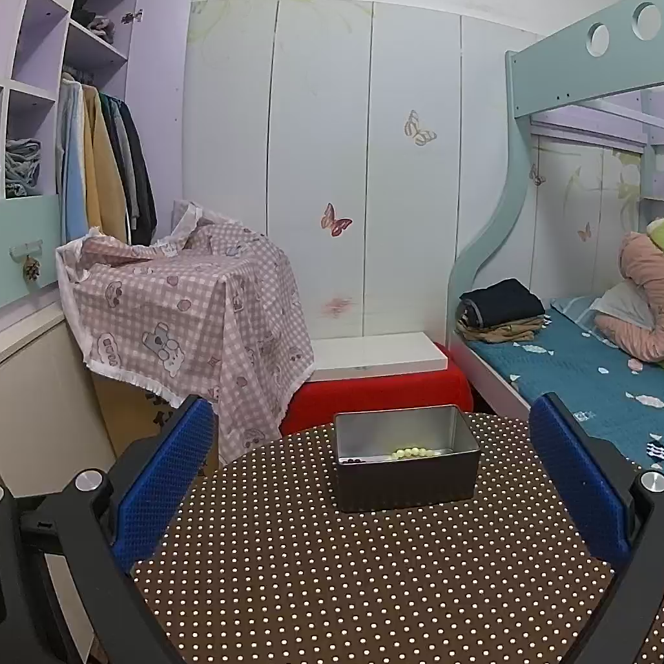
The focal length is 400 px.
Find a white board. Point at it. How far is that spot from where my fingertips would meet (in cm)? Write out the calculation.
Where the fingertips would meet: pixel (372, 391), depth ≈ 13.1 cm
White board: pixel (320, 65), depth ≈ 144.2 cm
Forward = object depth − fingertip depth = 144.2 − 13.1 = 131.1 cm
Right of the fingertips ≈ -21.3 cm
Down from the fingertips ≈ -93.5 cm
Distance = √(forward² + right² + down²) = √(131.1² + (-21.3)² + (-93.5)²) = 162.4 cm
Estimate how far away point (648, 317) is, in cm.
131.3
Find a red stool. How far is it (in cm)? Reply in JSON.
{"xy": [316, 403], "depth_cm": 135.5}
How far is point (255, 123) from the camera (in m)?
1.449
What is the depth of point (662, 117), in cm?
160.2
